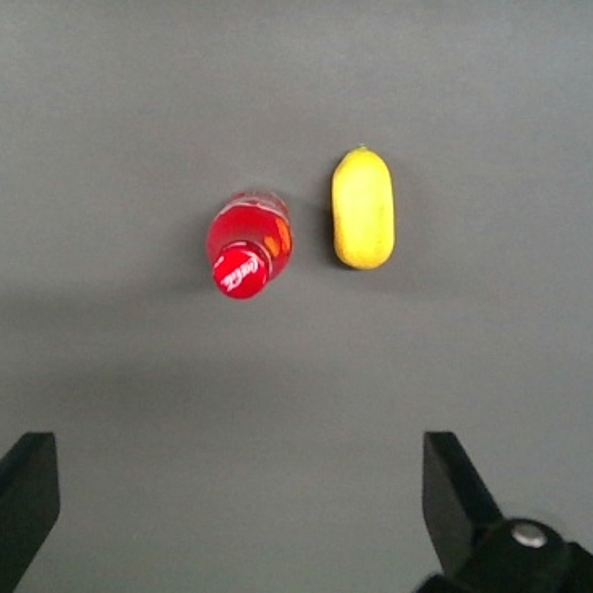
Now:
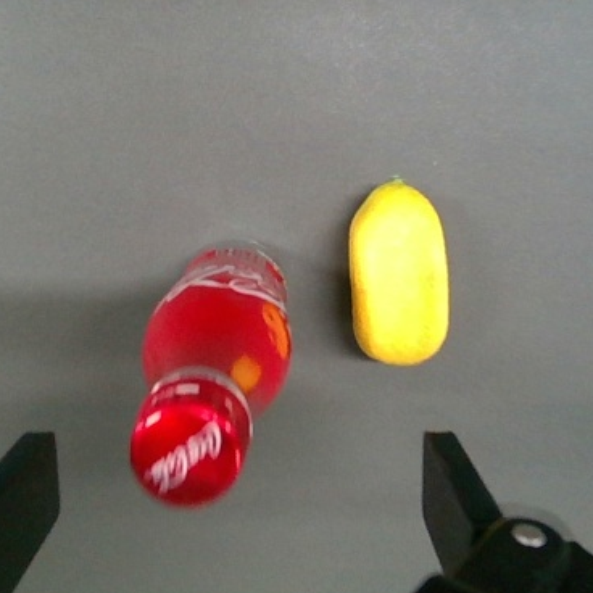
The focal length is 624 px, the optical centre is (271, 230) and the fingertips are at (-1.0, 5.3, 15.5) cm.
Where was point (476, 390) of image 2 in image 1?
[417, 293]
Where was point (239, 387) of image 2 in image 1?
[266, 249]
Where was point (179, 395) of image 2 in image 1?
[234, 246]
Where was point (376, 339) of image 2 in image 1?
[347, 248]
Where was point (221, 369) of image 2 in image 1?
[257, 239]
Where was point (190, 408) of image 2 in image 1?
[241, 250]
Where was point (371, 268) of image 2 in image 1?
[344, 203]
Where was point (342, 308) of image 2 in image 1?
[327, 233]
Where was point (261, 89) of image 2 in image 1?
[273, 85]
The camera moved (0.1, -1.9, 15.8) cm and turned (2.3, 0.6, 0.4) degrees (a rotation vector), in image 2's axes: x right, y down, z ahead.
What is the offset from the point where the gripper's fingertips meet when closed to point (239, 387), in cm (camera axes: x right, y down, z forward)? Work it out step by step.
In image 1: (266, 249)
Lens distortion: small
Without the rotation = (266, 249) rotated by (-2.3, -0.6, -0.4) degrees = (260, 274)
Shift in y = 274 − 387 = -113 px
Pixels from centre = 274 − 230 = 44 px
Depth = (focal length × move down − pixels from centre × move ahead) ÷ shift = (624 × (-1.9) − 44 × 15.8) ÷ (-113) = (-1185.6 − 695.2) ÷ (-113) = -1880.8 ÷ (-113) = 16.6 cm
Right of the camera = (x − centre x) × depth ÷ focal length = (239 − 271) × 16.6 ÷ 624 = -0.9 cm
Down from the camera = (y − centre y) × depth ÷ focal length = (387 − 230) × 16.6 ÷ 624 = 4.2 cm
From the fingertips = (right, down, depth) − fingertips = (-0.9, 4.2, 16.6) − (-1.0, 5.3, 15.5) = (0.1, -1.1, 1.1) cm
Between the fingers? maybe
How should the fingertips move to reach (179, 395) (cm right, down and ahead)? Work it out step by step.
In image 1: (234, 246)
Lens distortion: small
Without the rotation = (234, 246) rotated by (-2.3, -0.6, -0.4) degrees = (228, 271)
Shift in y = 271 − 395 = -124 px
Pixels from centre = 271 − 230 = 41 px
Depth = (focal length × move down − pixels from centre × move ahead) ÷ shift = (624 × (-1.9) − 41 × 15.8) ÷ (-124) = (-1185.6 − 647.8) ÷ (-124) = -1833.4 ÷ (-124) = 14.8 cm
Right of the camera = (x − centre x) × depth ÷ focal length = (179 − 271) × 14.8 ÷ 624 = -2.2 cm
Down from the camera = (y − centre y) × depth ÷ focal length = (395 − 230) × 14.8 ÷ 624 = 3.9 cm
From the fingertips = (right, down, depth) − fingertips = (-2.2, 3.9, 14.8) − (-1.0, 5.3, 15.5) = (-1.2, -1.4, -0.7) cm
Between the fingers? maybe
